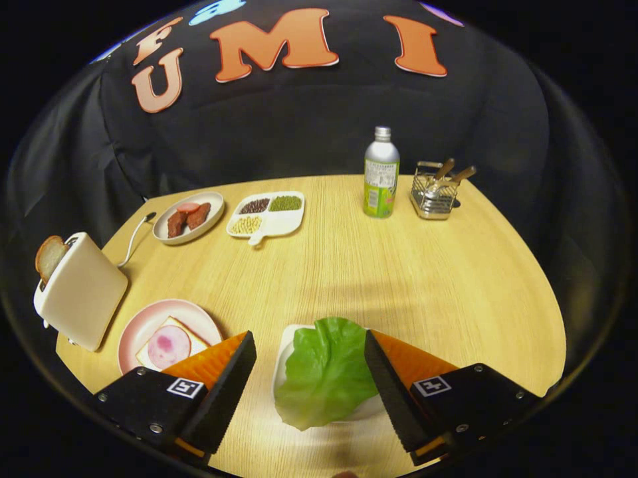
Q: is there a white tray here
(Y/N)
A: Y
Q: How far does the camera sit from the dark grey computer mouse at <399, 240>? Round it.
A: no dark grey computer mouse visible
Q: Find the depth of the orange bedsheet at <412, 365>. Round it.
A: not in frame
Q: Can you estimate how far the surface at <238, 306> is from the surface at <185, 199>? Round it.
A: 45 cm
